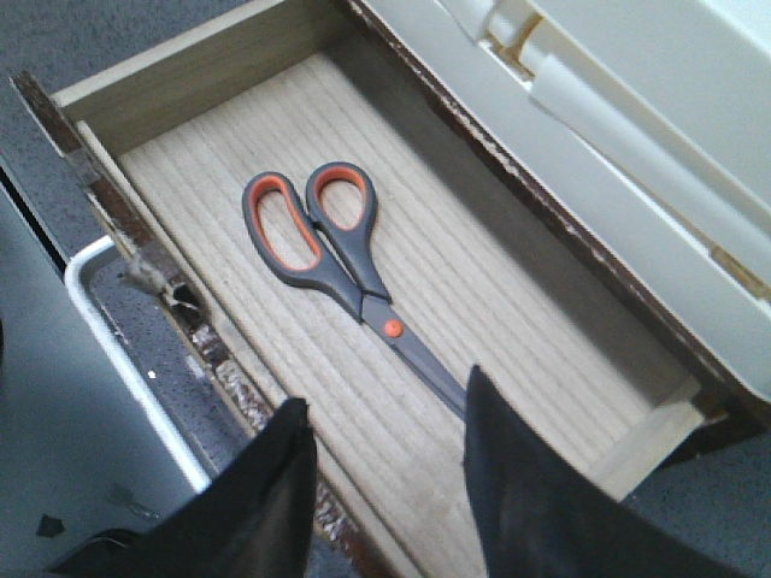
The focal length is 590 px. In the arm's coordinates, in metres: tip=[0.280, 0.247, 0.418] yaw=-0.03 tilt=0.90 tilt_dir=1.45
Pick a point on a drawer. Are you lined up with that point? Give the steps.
Drawer: at (194, 71)
Spot straight below the gripper: (362, 528)
Gap right in the picture ≈ -0.096 m
Gap up in the picture ≈ 0.243 m
Picture right, in the arm's axes = (cos(yaw), sin(yaw)) = (cos(-0.03), sin(-0.03)) = (1.000, -0.030)
Picture up, in the arm's axes = (-sin(yaw), cos(yaw)) = (0.030, 1.000)
Move = gap right × picture right + gap up × picture up = -0.096 × (1.000, -0.030) + 0.243 × (0.030, 1.000) = (-0.089, 0.246) m
New position = tip + move = (0.280, 0.247) + (-0.089, 0.246) = (0.191, 0.493) m
Distance to move = √((-0.089)² + 0.246²) = 0.262 m
Lined up (within 0.02 m)? 0.262 ≥ 0.02, so no
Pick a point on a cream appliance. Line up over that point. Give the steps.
Cream appliance: at (625, 145)
Spot straight below the gripper: (362, 528)
Gap right in the picture ≈ 0.094 m
Gap up in the picture ≈ 0.124 m
Picture right, in the arm's axes = (cos(yaw), sin(yaw)) = (cos(-0.03), sin(-0.03)) = (1.000, -0.030)
Picture up, in the arm's axes = (-sin(yaw), cos(yaw)) = (0.030, 1.000)
Move = gap right × picture right + gap up × picture up = 0.094 × (1.000, -0.030) + 0.124 × (0.030, 1.000) = (0.098, 0.121) m
New position = tip + move = (0.280, 0.247) + (0.098, 0.121) = (0.378, 0.368) m
Distance to move = √(0.098² + 0.121²) = 0.156 m
Lined up to begin with (within 0.02 m)? 0.156 ≥ 0.02, so no
